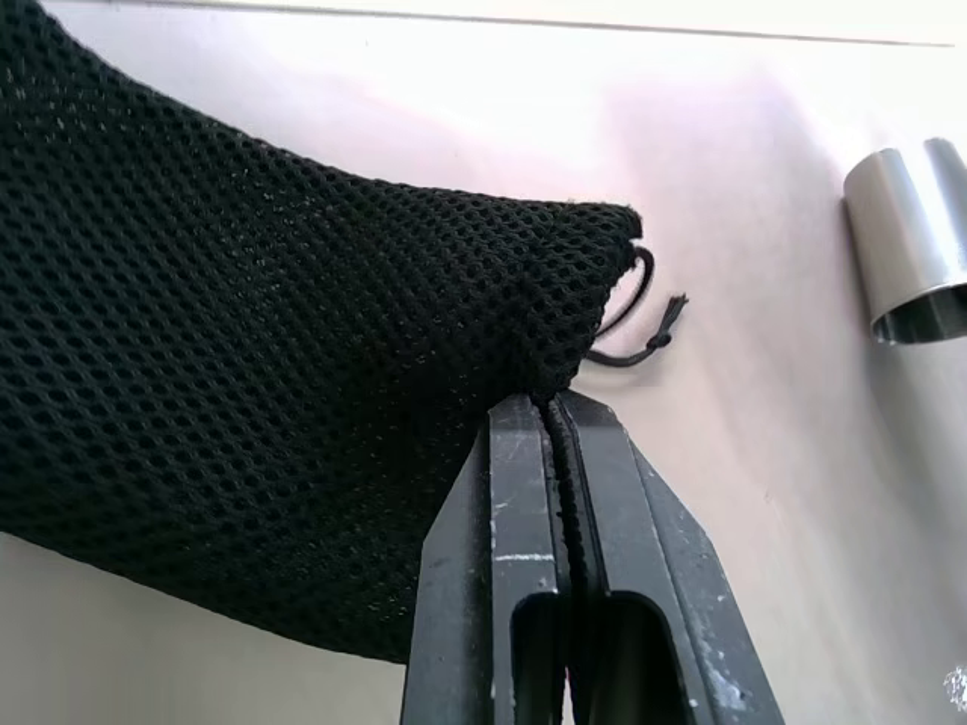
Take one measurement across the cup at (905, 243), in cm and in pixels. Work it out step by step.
Real size ≈ 8.8 cm
Opposite edges: (905, 156), (905, 343)
Size in pixels = 343 − 156 = 187 px
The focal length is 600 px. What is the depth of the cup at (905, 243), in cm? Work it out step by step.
Depth = focal length × real size / size in pixels = 600 × 8.8 / 187 = 28.2 cm
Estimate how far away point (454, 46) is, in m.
0.214
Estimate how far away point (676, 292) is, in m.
0.222
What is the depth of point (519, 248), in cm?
10.9
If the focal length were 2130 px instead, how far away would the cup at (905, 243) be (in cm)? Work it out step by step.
Depth = focal length × real size / size in pixels = 2130 × 8.8 / 187 = 100.2 cm
